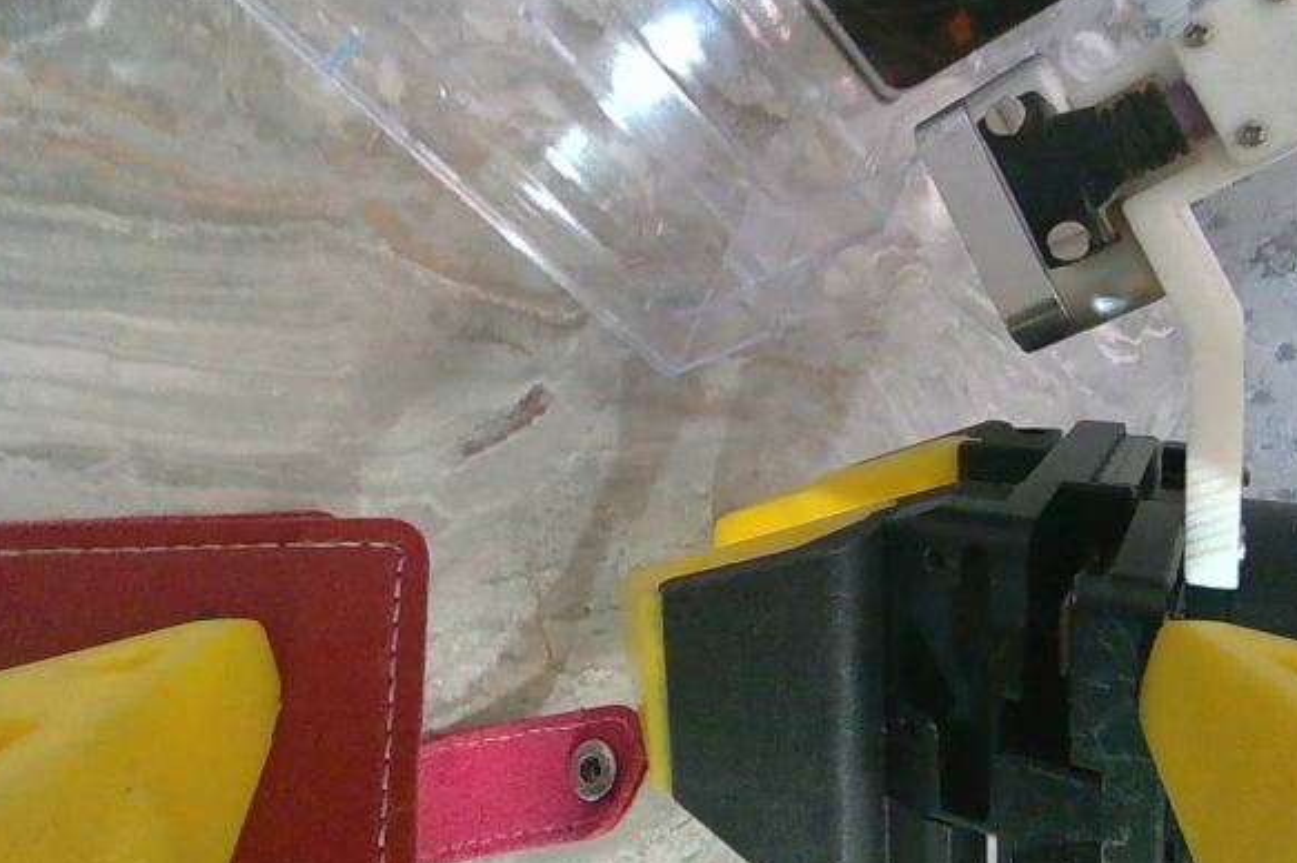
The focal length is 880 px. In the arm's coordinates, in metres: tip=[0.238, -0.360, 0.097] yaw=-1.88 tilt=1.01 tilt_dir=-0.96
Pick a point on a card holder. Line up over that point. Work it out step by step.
Card holder: at (341, 699)
Going straight down, the gripper lands at: (379, 648)
Error right in the picture ≈ -0.026 m
Error up in the picture ≈ -0.003 m
Picture right, in the arm's axes = (cos(yaw), sin(yaw)) = (cos(-1.88), sin(-1.88)) = (-0.304, -0.953)
Picture up, in the arm's axes = (-sin(yaw), cos(yaw)) = (0.953, -0.304)
Move = error right * picture right + error up * picture up = -0.026 * (-0.304, -0.953) + (-0.003) * (0.953, -0.304) = (0.005, 0.026) m
Target = tip + move = (0.238, -0.360) + (0.005, 0.026) = (0.243, -0.334) m
Length of the move = sqrt(0.005^2 + 0.026^2) = 0.026 m
Already lined up (within 0.02 m)? 0.026 >= 0.02, so no
